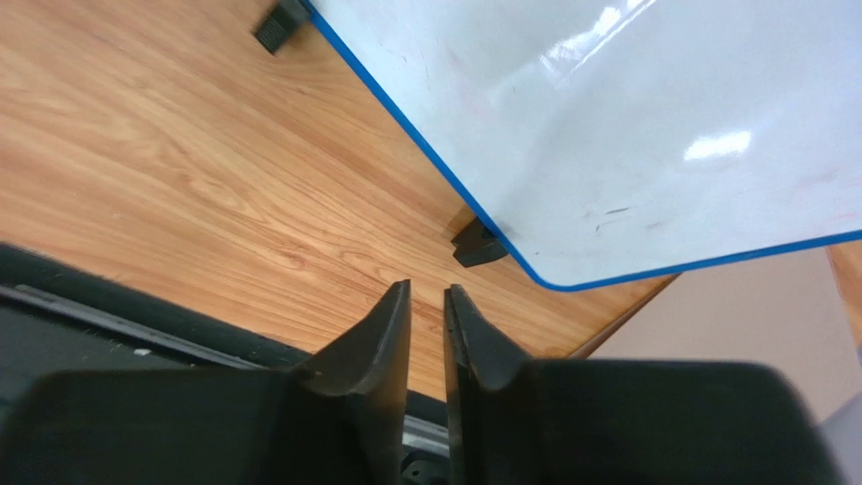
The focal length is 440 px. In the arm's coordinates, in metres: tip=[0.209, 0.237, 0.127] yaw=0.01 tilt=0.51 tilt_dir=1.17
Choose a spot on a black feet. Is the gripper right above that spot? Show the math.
Black feet: pixel (480, 250)
Spot straight below the gripper: (383, 194)
Offset right in the picture ≈ 0.050 m
Offset up in the picture ≈ -0.028 m
Picture right, in the arm's axes = (cos(yaw), sin(yaw)) = (cos(0.01), sin(0.01)) = (1.000, 0.010)
Picture up, in the arm's axes = (-sin(yaw), cos(yaw)) = (-0.010, 1.000)
Move = offset right × picture right + offset up × picture up = 0.050 × (1.000, 0.010) + (-0.028) × (-0.010, 1.000) = (0.050, -0.028) m
Target = tip + move = (0.209, 0.237) + (0.050, -0.028) = (0.259, 0.209) m
Distance to move = √(0.050² + (-0.028)²) = 0.057 m
Lined up (within 0.02 m)? 0.057 ≥ 0.02, so no
